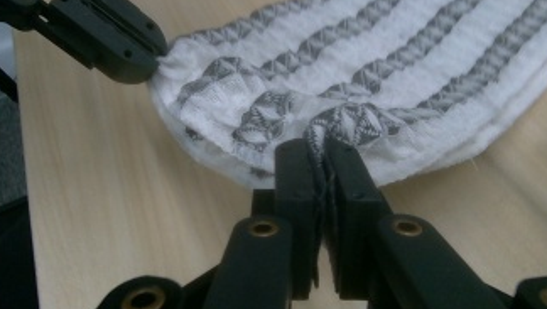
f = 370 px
Prompt: Between pixel (350, 78) and pixel (110, 255), which is nearer the lens?
Response: pixel (110, 255)

Prompt: Depth order question: does pixel (314, 61) come after pixel (102, 252) going away from the camera?
Response: yes

Prompt: Please tell me the depth of pixel (188, 161) as seen from the camera.
Response: approximately 17.2 centimeters

Prompt: quick q: pixel (37, 149) farther from cam than pixel (120, 59)?
Response: yes

Prompt: How far are pixel (120, 59) and pixel (110, 255) from each other?
Response: approximately 7.9 centimeters

Prompt: Estimate how far pixel (37, 149) lies from pixel (102, 252) in the physical scene.
Response: approximately 7.1 centimeters

